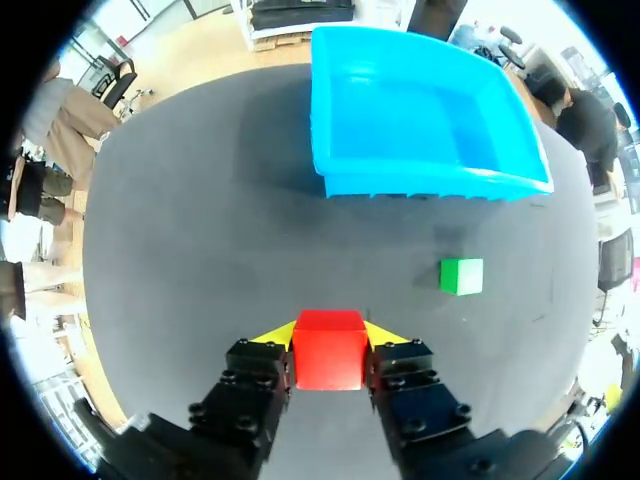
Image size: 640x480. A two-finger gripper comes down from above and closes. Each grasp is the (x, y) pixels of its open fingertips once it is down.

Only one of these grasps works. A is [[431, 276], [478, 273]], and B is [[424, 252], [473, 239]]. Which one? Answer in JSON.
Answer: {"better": "A", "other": "slips"}

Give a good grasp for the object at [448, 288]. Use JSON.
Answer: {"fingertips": [[437, 240], [470, 306]]}

